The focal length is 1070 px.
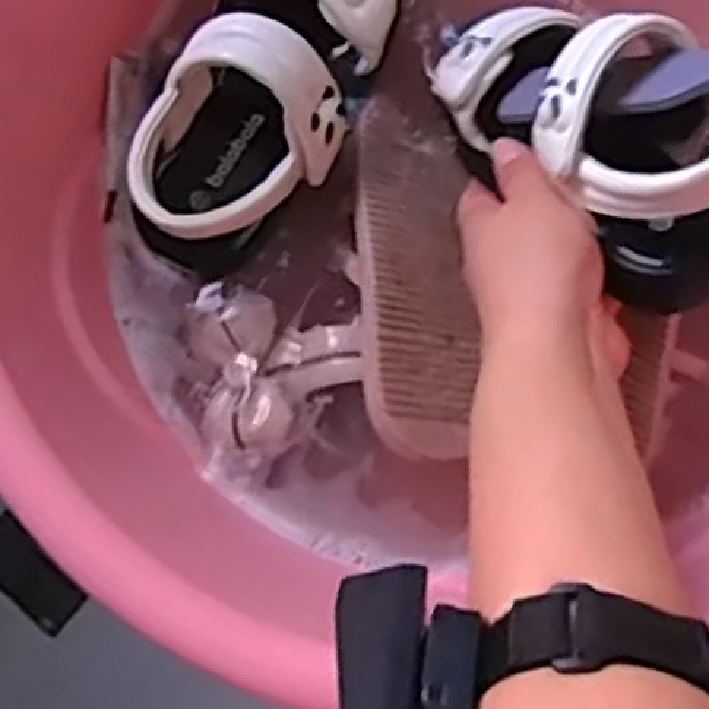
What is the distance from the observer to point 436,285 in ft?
1.757

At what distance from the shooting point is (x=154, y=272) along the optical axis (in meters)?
0.555

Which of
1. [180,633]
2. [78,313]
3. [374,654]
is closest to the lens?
[374,654]

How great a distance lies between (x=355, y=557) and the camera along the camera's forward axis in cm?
51.8

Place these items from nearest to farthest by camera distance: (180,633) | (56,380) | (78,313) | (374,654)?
(374,654), (180,633), (56,380), (78,313)

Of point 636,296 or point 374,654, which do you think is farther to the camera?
point 636,296

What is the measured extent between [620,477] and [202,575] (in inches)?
6.65

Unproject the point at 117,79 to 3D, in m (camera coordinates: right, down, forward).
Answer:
(-0.120, -0.140, 0.555)

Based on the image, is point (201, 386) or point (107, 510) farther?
point (201, 386)

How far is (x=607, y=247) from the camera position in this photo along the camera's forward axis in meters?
0.456

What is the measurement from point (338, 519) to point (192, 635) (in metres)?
0.113

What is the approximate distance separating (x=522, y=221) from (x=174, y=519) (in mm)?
188

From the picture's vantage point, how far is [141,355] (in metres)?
0.539

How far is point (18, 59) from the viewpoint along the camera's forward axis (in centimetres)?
48.5

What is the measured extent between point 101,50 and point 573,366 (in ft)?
0.991

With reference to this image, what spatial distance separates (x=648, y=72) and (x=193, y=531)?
279 mm

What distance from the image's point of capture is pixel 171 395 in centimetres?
53.8

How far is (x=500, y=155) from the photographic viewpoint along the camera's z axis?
490mm

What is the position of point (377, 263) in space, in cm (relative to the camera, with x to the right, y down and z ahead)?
(1.2, -4.4, 52.1)

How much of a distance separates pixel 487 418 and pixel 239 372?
0.186 meters

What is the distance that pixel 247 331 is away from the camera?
54.5 cm

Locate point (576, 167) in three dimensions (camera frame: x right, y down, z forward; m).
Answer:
(0.093, -0.078, 0.440)

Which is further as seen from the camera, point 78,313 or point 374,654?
point 78,313
